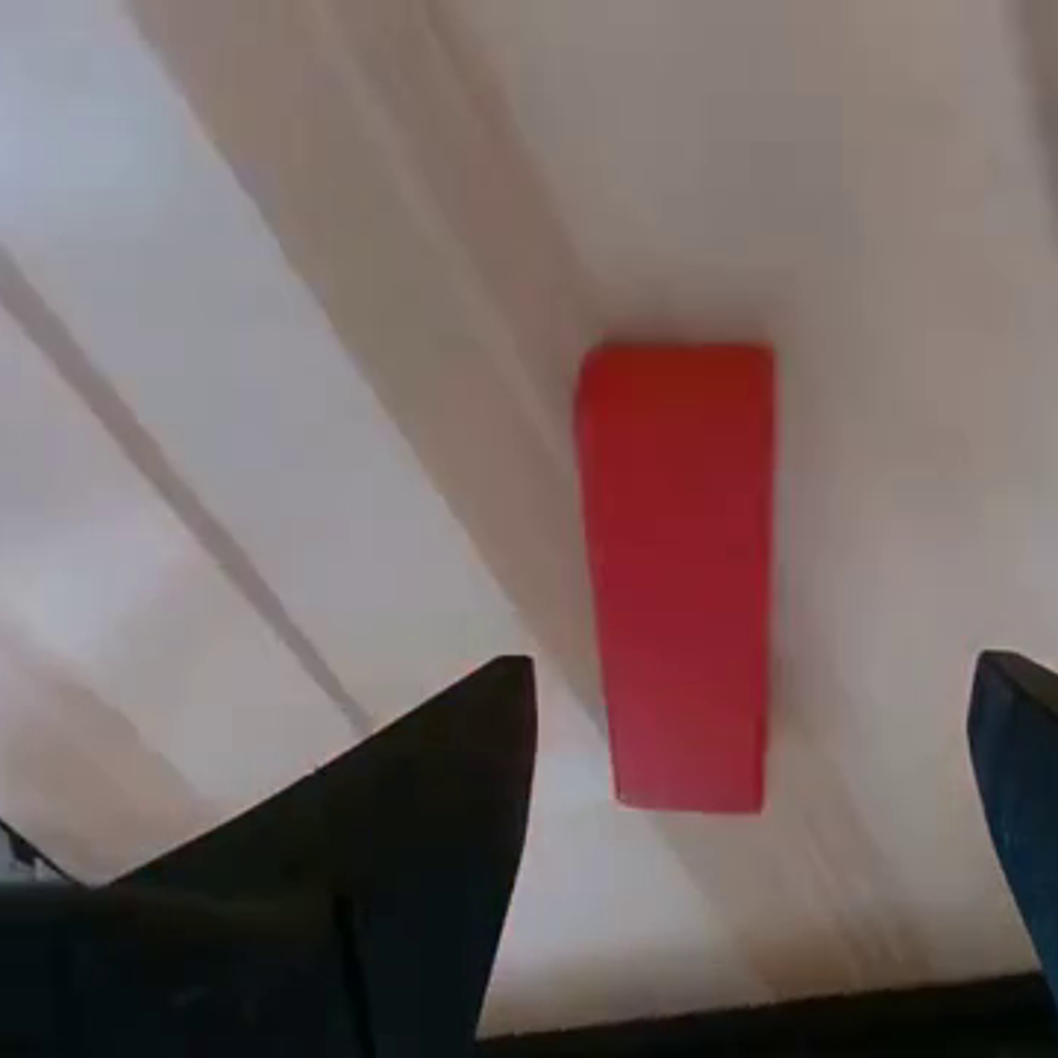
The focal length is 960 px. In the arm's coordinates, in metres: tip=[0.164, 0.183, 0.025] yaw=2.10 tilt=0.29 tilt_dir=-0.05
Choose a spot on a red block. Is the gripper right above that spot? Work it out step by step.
Red block: pixel (671, 398)
Spot straight below the gripper: (774, 576)
Offset right in the picture ≈ -0.014 m
Offset up in the picture ≈ 0.026 m
Picture right, in the arm's axes = (cos(yaw), sin(yaw)) = (cos(2.10), sin(2.10)) = (-0.505, 0.863)
Picture up, in the arm's axes = (-sin(yaw), cos(yaw)) = (-0.863, -0.505)
Move = offset right × picture right + offset up × picture up = -0.014 × (-0.505, 0.863) + 0.026 × (-0.863, -0.505) = (-0.015, -0.025) m
Goal = tip + move = (0.164, 0.183) + (-0.015, -0.025) = (0.149, 0.158) m
Distance to move = √((-0.015)² + (-0.025)²) = 0.029 m
Lined up (within 0.02 m)? 0.029 ≥ 0.02, so no
